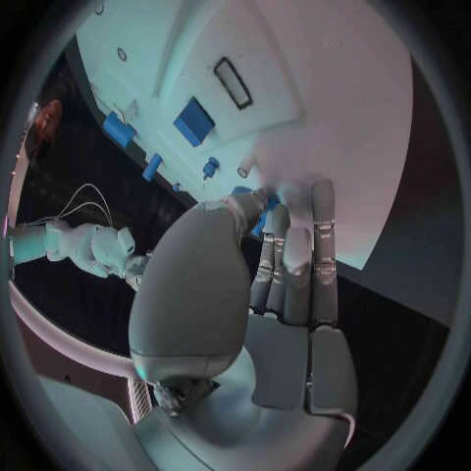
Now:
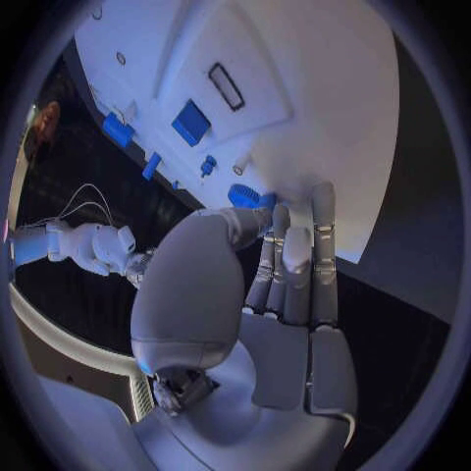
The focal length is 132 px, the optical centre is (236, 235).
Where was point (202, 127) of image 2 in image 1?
[206, 126]
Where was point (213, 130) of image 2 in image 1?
[217, 130]
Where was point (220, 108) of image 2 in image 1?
[225, 106]
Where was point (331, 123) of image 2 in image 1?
[341, 125]
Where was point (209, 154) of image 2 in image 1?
[212, 155]
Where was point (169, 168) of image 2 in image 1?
[170, 169]
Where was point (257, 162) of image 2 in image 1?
[262, 164]
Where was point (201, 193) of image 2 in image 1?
[203, 196]
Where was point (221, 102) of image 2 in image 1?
[226, 100]
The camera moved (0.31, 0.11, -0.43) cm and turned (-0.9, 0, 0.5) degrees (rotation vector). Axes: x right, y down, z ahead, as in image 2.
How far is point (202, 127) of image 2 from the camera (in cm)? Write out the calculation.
Same point in image 1: (206, 126)
Lens distortion: too large to triangulate
Estimated depth ≈ 8.2 cm
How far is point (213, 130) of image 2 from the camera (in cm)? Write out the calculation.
Same point in image 1: (217, 130)
Lens distortion: too large to triangulate
Estimated depth ≈ 9.0 cm
